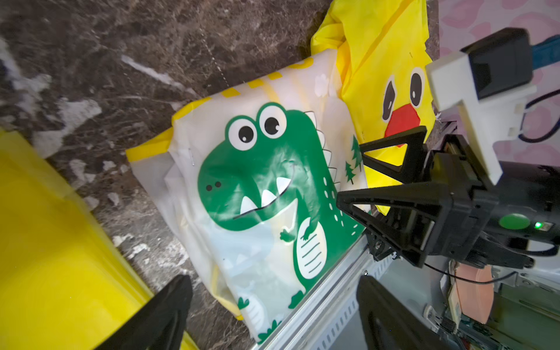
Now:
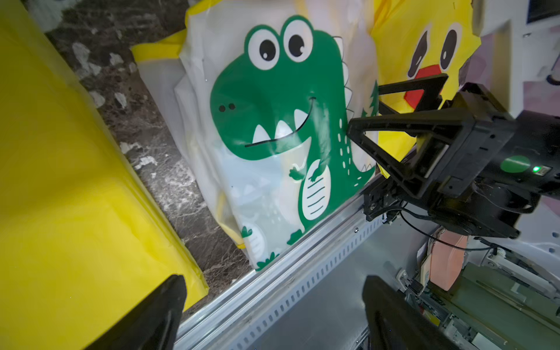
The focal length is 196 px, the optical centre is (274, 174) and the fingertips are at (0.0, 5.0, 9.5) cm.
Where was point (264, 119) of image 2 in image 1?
[249, 190]
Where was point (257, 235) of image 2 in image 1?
[255, 304]
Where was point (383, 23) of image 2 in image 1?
[350, 84]
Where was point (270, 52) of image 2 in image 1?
[248, 135]
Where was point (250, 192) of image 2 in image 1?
[243, 261]
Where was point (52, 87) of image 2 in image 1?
[47, 205]
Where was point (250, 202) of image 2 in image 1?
[244, 271]
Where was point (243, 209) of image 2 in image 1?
[237, 279]
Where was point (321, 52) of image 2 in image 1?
[296, 126]
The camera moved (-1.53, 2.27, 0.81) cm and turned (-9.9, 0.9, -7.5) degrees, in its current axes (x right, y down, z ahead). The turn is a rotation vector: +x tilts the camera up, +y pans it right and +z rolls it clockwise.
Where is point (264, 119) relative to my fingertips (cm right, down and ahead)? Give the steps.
In image 1: (249, 190)
Lens distortion: small, but non-square pixels can throw off triangulation
Estimated depth ≈ 14.6 cm
Right of the camera ≈ -0.8 cm
Down from the camera ≈ -3.8 cm
From the fingertips = (right, down, depth) - fingertips = (-0.8, -3.8, 14.6) - (0.0, 5.0, 9.5) = (-0.8, -8.8, 5.1) cm
Between the fingers? no
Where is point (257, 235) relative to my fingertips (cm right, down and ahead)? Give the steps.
In image 1: (255, 304)
Lens distortion: small, but non-square pixels can throw off triangulation
Estimated depth ≈ 18.8 cm
Right of the camera ≈ -1.6 cm
Down from the camera ≈ 5.5 cm
From the fingertips = (right, down, depth) - fingertips = (-1.6, 5.5, 18.8) - (0.0, 5.0, 9.5) = (-1.6, 0.5, 9.3) cm
Between the fingers? no
